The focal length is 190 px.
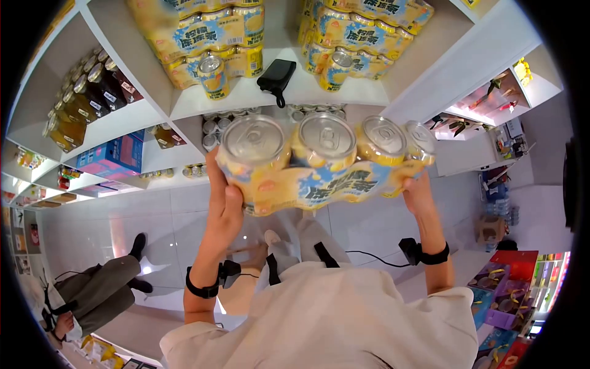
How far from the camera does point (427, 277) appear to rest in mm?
286

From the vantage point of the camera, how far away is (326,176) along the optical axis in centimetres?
16.5

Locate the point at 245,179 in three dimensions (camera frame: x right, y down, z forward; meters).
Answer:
(-0.036, -0.004, 0.148)

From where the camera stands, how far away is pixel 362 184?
203mm

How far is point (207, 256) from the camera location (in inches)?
8.59

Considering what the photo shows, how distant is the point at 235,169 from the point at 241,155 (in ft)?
0.04

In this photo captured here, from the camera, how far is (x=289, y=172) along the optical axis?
6.29 inches

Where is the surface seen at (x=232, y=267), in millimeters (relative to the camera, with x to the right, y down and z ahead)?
(-103, 147, 304)

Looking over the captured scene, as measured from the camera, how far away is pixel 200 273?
0.778 feet

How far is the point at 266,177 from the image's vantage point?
0.15 m

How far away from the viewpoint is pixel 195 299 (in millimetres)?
271

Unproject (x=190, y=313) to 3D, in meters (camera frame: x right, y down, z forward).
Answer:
(-0.194, 0.248, 0.265)

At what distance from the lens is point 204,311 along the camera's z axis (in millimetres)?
280
